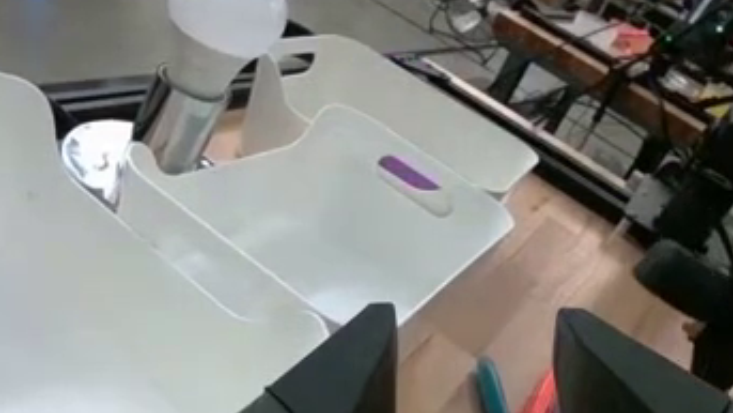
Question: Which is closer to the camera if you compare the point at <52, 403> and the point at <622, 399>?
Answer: The point at <622, 399>

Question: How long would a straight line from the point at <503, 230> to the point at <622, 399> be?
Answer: 12.5 in

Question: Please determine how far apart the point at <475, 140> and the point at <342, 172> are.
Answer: 5.9 in

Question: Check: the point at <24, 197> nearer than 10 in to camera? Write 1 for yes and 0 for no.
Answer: 0

